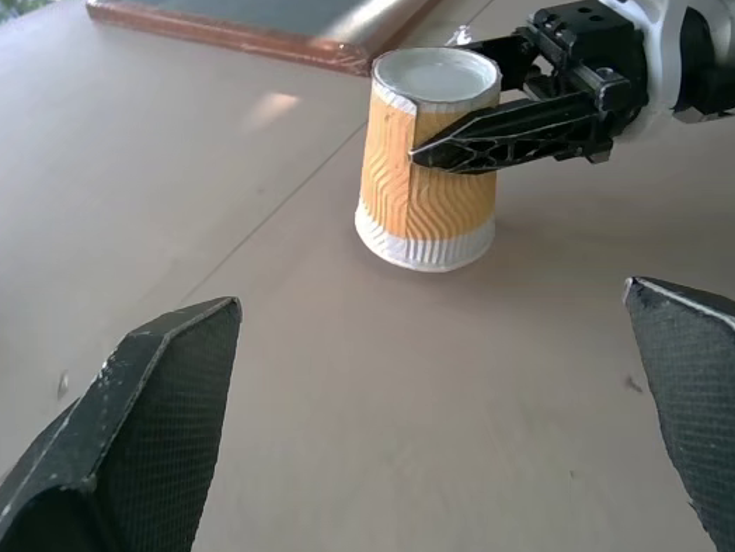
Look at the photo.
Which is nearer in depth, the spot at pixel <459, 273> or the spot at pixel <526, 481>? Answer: spot at pixel <526, 481>
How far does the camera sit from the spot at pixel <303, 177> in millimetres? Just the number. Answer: 367
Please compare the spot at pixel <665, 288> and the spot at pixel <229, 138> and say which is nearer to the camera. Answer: spot at pixel <665, 288>
